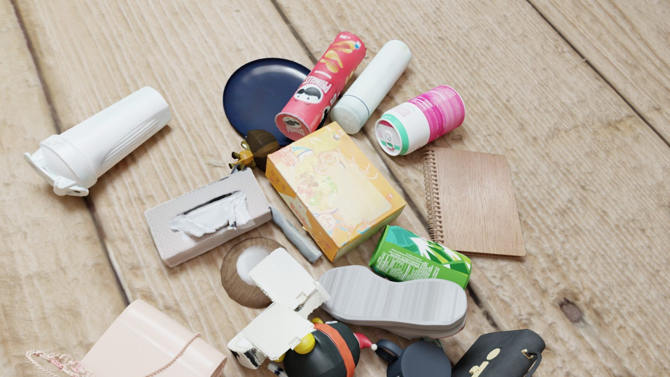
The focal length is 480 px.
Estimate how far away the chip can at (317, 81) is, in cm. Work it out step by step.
Edge pixels: (359, 39), (285, 136)
Actual size across the view ~ 22.6 cm
Size in the image = sqrt((359 - 285)**2 + (136 - 39)**2) = 122 px
Depth = focal length * actual size / size in the image = 480 * 22.6 / 122 = 88.9 cm
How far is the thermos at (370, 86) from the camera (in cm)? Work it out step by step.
Edge pixels: (405, 44), (340, 126)
Actual size across the view ~ 20.7 cm
Size in the image = sqrt((405 - 340)**2 + (126 - 44)**2) = 105 px
Depth = focal length * actual size / size in the image = 480 * 20.7 / 105 = 94.6 cm
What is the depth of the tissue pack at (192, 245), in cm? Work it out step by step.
Edge pixels: (153, 241), (262, 192)
Actual size across the view ~ 18.6 cm
Size in the image = sqrt((262 - 153)**2 + (241 - 192)**2) = 120 px
Depth = focal length * actual size / size in the image = 480 * 18.6 / 120 = 74.4 cm
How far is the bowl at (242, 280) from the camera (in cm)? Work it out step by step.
Edge pixels: (260, 236), (244, 306)
Actual size across the view ~ 11.1 cm
Size in the image = sqrt((260 - 244)**2 + (306 - 236)**2) = 72 px
Depth = focal length * actual size / size in the image = 480 * 11.1 / 72 = 74.0 cm
